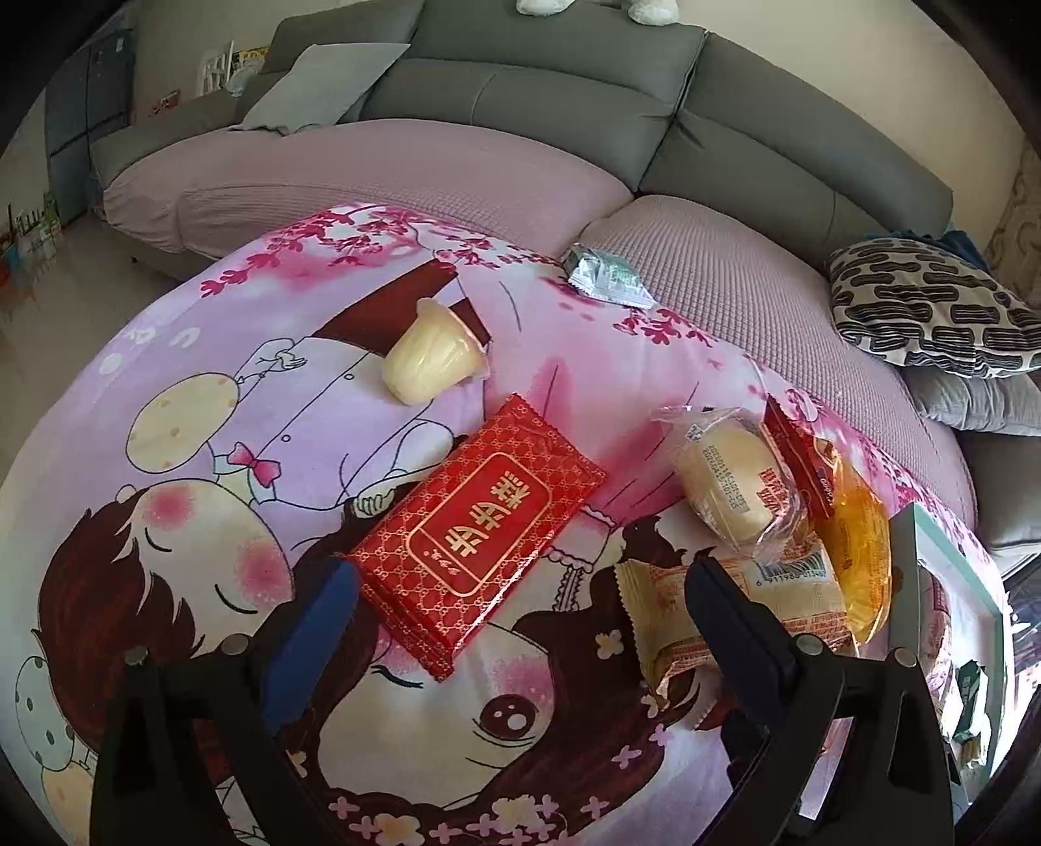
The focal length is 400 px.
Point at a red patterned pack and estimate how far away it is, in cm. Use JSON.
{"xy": [446, 556], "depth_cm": 14.2}
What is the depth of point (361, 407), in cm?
17.1
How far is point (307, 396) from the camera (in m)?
0.166
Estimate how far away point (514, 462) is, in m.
0.172
